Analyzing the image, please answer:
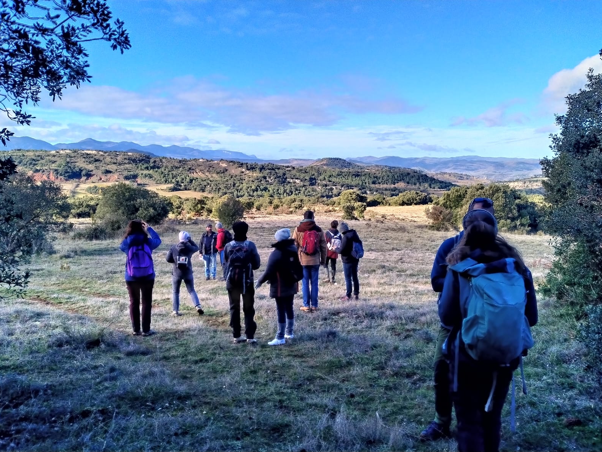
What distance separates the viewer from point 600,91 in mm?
7667

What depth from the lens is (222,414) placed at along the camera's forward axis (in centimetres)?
412

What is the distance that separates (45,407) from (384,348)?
4.58 meters

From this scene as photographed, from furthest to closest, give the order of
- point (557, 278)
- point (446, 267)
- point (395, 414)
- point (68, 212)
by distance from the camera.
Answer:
1. point (68, 212)
2. point (557, 278)
3. point (395, 414)
4. point (446, 267)

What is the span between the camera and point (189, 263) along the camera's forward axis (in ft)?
28.7

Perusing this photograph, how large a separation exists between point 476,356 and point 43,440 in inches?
148

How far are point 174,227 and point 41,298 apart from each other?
877 inches

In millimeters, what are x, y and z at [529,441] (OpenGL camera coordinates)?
(2093, -1980, -3543)

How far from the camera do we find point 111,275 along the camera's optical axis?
1429cm

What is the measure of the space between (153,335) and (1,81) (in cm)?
485

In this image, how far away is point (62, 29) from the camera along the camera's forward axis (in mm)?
3871

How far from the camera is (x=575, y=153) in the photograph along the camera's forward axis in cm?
788

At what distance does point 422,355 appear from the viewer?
19.2 feet

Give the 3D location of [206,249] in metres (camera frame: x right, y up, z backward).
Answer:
(-3.27, -0.80, -13.35)

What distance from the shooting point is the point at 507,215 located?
35.1 meters

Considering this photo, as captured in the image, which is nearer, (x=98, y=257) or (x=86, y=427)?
(x=86, y=427)

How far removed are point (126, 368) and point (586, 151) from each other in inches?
356

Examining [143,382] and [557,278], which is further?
[557,278]

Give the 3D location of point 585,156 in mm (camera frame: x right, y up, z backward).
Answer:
(5480, 1344, -7432)

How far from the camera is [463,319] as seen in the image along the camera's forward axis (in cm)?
258

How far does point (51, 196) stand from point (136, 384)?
21.8 meters

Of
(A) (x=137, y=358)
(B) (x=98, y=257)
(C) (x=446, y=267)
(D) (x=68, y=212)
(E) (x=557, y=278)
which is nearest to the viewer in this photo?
(C) (x=446, y=267)

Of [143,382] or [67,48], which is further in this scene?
[143,382]
